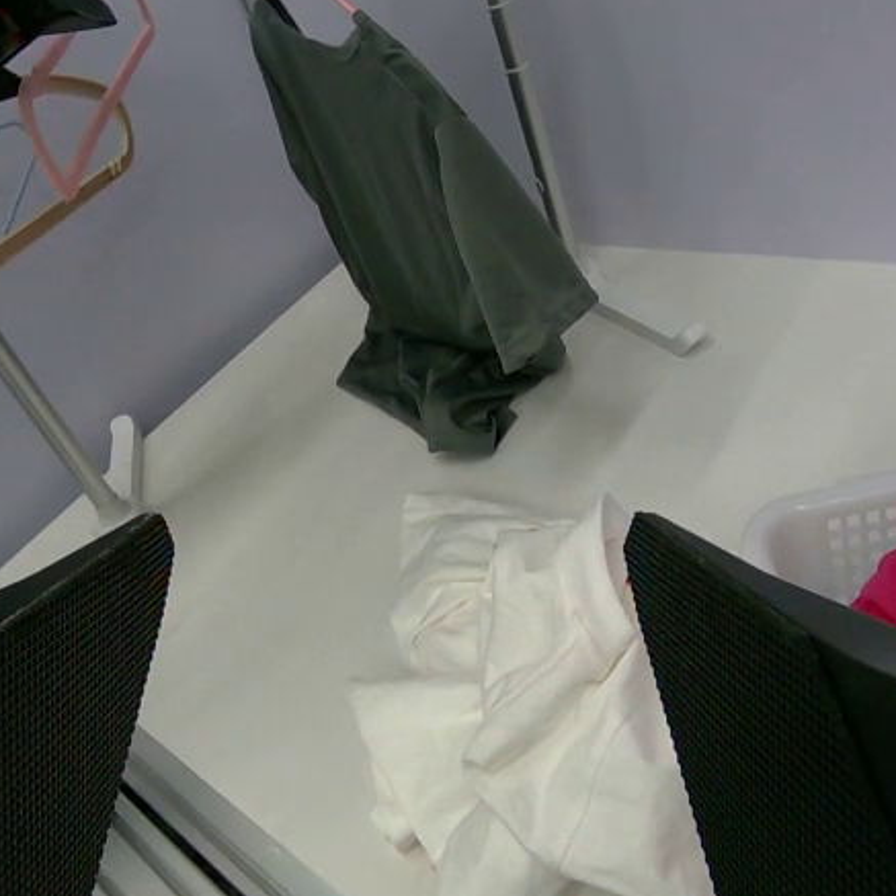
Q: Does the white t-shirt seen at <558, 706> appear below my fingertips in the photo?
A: Yes.
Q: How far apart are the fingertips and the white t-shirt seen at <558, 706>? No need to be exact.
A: That's about 293 mm.
